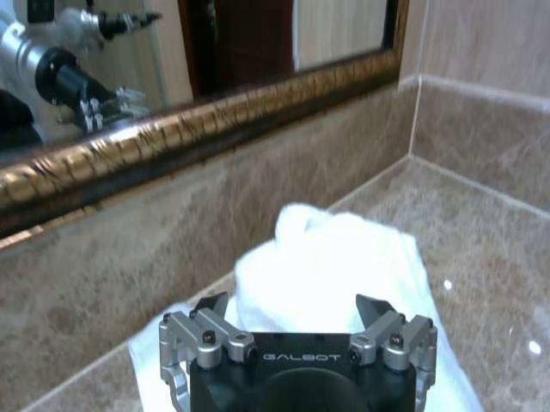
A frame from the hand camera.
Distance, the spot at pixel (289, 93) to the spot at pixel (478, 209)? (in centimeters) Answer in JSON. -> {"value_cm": 34}
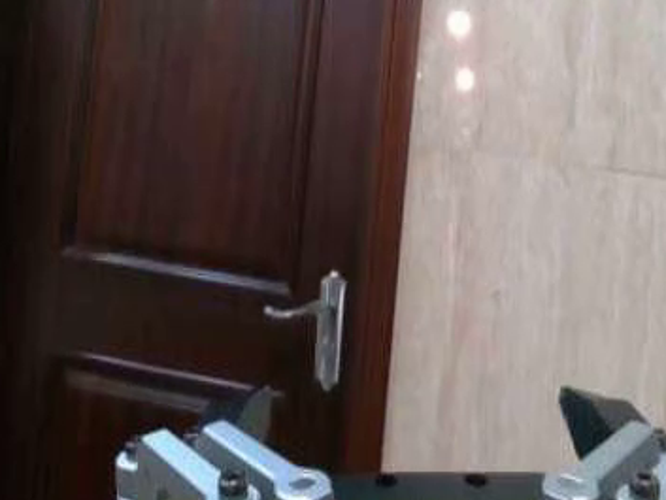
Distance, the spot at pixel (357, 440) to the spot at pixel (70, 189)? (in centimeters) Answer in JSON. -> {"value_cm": 63}
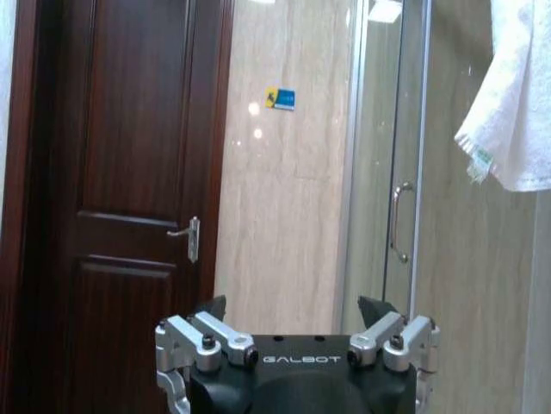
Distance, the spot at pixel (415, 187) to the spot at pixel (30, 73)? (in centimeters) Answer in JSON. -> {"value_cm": 140}
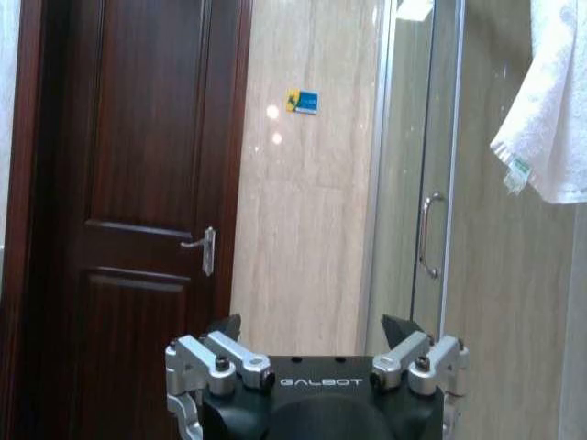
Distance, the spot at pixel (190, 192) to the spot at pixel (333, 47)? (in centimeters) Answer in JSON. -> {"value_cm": 72}
